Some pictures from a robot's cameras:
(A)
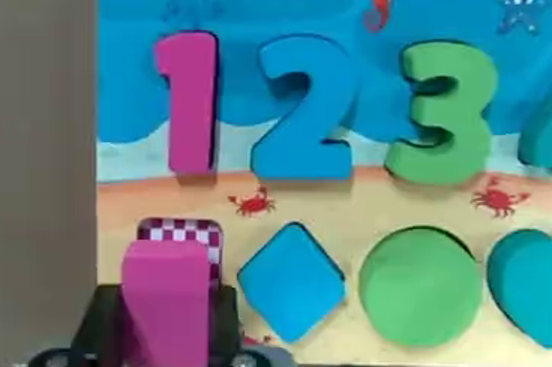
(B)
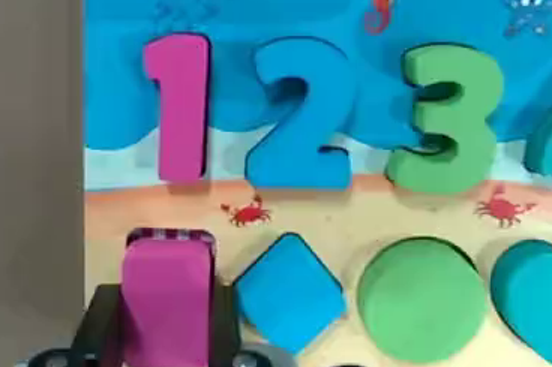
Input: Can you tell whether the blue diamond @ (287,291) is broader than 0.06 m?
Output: No.
